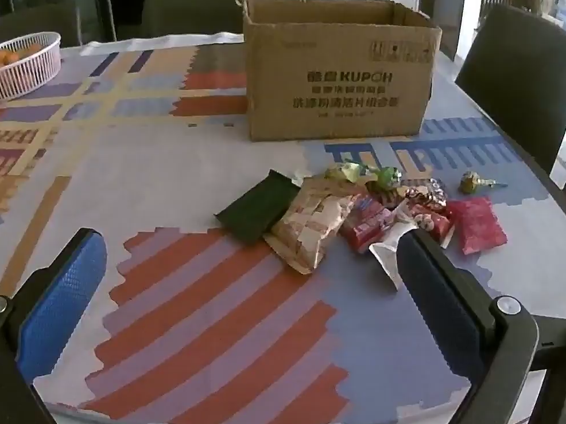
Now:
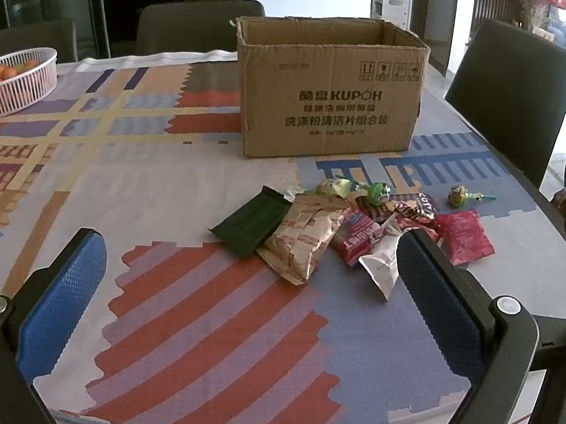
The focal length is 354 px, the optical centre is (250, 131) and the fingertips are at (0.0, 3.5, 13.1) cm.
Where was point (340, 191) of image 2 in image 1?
[349, 176]
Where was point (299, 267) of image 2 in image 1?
[307, 255]
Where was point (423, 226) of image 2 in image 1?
[435, 213]
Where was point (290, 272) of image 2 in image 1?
[297, 260]
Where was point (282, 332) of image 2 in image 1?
[288, 322]
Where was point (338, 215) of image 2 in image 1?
[348, 201]
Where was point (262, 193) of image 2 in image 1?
[268, 177]
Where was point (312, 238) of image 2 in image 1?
[321, 225]
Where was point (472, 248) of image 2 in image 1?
[485, 237]
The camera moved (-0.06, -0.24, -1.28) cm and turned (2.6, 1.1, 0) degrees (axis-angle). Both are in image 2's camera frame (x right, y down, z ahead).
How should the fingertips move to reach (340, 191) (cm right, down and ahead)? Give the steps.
Match in image 1: (349, 176)
Lens distortion: small
With the camera's turn undone = (349, 176) rotated by (-2.6, -1.1, 0) degrees = (342, 192)
Shift in x = 342 − 340 = 2 px, too small to triangulate
Estimated depth ≈ 36.0 cm
Right of the camera ≈ 9.4 cm
Down from the camera ≈ 6.4 cm
Offset = (right, down, depth) − fingertips = (9.4, 6.4, 36.0) − (0.0, 3.5, 13.1) = (9.4, 2.9, 22.9) cm
Between the fingers? no
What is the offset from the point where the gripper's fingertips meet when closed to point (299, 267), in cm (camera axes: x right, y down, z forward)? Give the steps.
Match in image 1: (307, 255)
Lens distortion: small
With the camera's turn undone = (307, 255) rotated by (-2.6, -1.1, 0) degrees = (301, 273)
Shift in y = 273 − 267 = 6 px, too small to triangulate
Estimated depth ≈ 27.2 cm
Right of the camera ≈ 4.0 cm
Down from the camera ≈ 11.2 cm
Offset = (right, down, depth) − fingertips = (4.0, 11.2, 27.2) − (0.0, 3.5, 13.1) = (4.0, 7.7, 14.1) cm
Between the fingers? no
